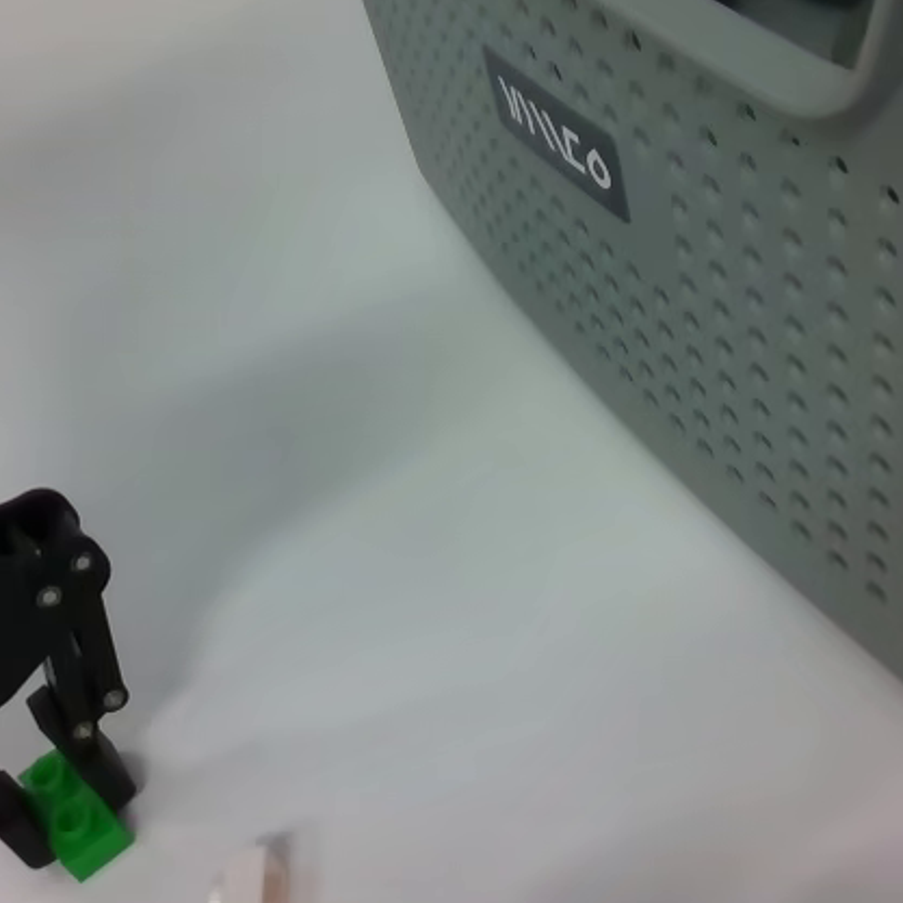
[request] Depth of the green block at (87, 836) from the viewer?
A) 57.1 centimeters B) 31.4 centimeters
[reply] B)
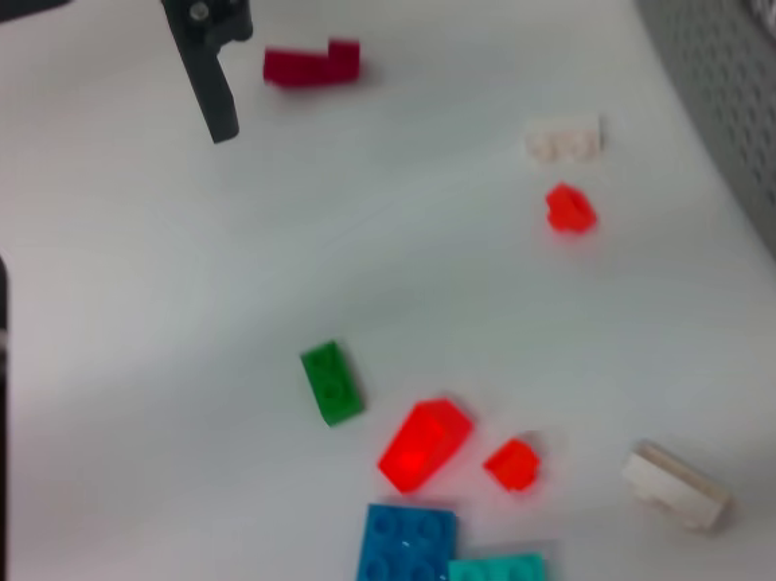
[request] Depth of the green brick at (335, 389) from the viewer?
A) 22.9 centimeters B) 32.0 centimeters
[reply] B)
